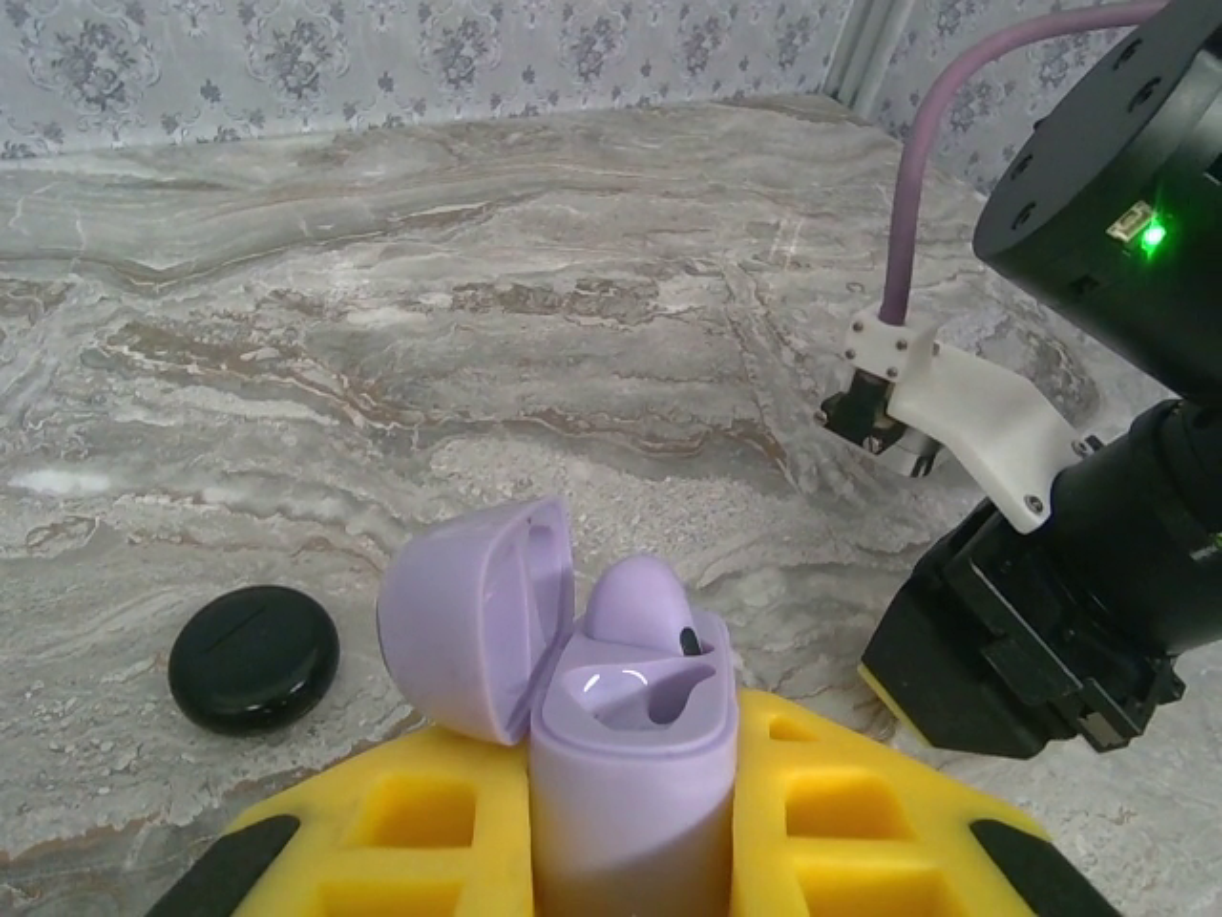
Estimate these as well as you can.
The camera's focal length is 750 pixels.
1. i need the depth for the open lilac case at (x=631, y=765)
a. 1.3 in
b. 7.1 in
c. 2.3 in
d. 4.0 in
c.
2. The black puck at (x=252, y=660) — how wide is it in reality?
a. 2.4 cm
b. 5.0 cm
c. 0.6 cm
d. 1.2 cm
b.
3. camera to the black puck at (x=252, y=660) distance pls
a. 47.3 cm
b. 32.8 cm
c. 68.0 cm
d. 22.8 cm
d.
